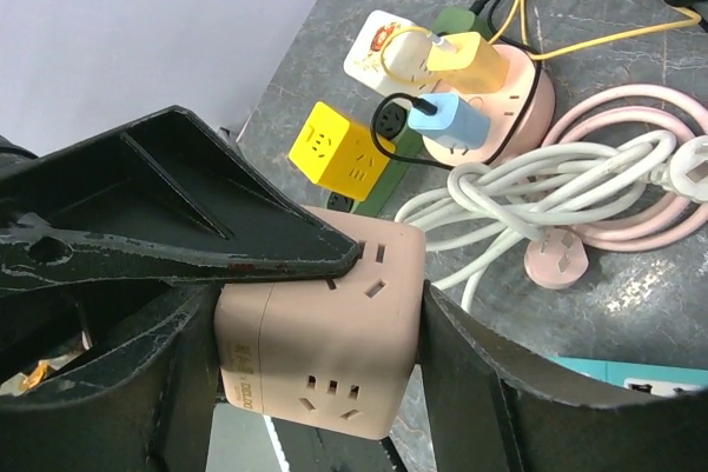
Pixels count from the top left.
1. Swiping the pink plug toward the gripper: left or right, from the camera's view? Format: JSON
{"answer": "left"}
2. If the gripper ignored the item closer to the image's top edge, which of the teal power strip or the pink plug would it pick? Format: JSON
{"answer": "the teal power strip"}
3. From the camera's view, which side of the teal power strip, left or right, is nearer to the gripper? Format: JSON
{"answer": "left"}
